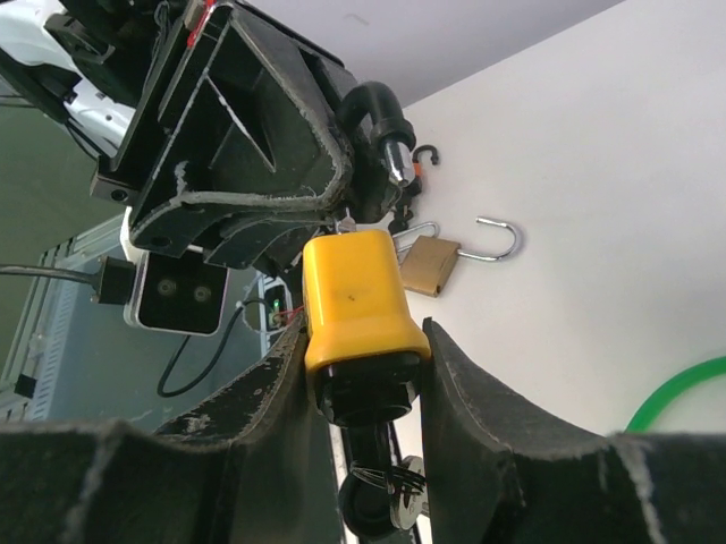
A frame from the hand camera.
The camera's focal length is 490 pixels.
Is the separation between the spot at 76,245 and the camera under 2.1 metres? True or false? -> true
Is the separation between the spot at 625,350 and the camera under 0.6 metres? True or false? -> true
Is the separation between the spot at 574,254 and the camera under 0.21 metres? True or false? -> false
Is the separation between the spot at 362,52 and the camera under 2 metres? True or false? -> true
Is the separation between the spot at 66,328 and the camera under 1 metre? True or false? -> true
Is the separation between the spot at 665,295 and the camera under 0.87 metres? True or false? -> true
